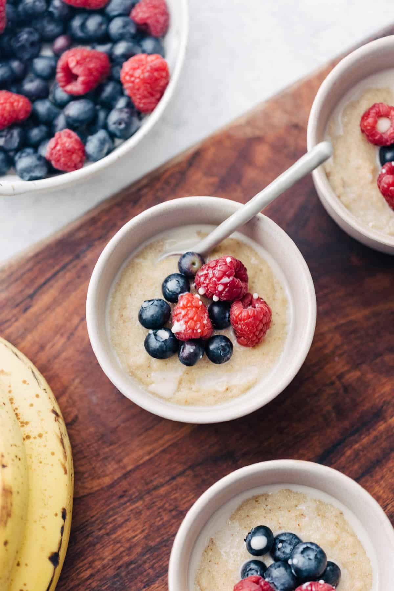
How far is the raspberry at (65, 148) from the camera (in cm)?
59.9
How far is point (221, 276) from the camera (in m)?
0.555
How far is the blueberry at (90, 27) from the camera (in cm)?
61.3
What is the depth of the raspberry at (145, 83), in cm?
59.8
